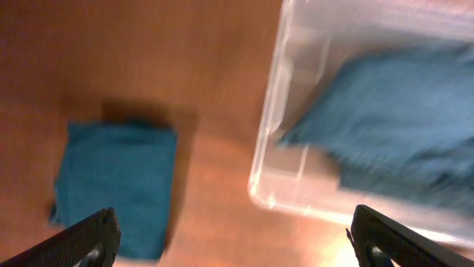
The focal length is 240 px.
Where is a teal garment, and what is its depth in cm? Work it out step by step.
Pixel: (115, 173)
Edges: (56, 180), (169, 196)
Size in pixels = sqrt((169 - 56)**2 + (196 - 180)**2) = 114 px
Real size ~ 19.2 cm
Distance from the camera = focal length * real size / size in pixels = 240 * 19.2 / 114 = 40.4 cm
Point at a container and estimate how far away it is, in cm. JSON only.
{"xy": [331, 30], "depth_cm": 39.4}
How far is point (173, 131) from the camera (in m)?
0.395
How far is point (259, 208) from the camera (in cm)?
42.8
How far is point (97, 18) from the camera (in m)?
0.424
